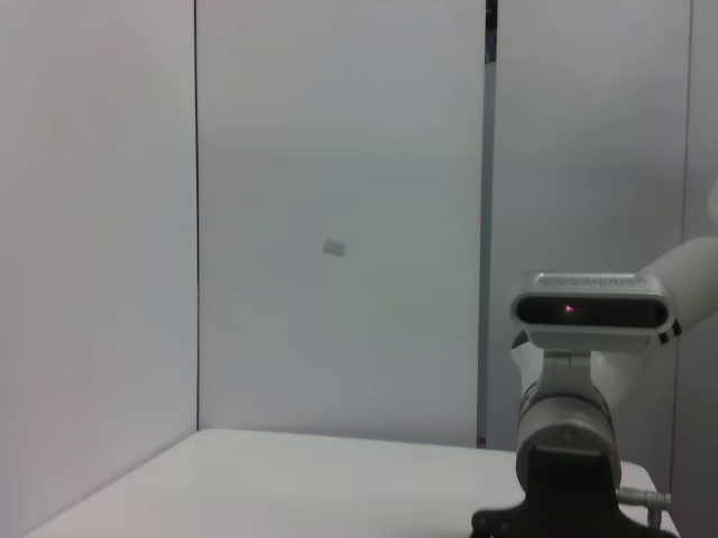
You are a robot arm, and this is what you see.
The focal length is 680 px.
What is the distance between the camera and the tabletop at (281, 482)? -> 76.8 centimetres.
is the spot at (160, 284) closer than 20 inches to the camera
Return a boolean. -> False
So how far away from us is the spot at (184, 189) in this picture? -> 87.4 centimetres.
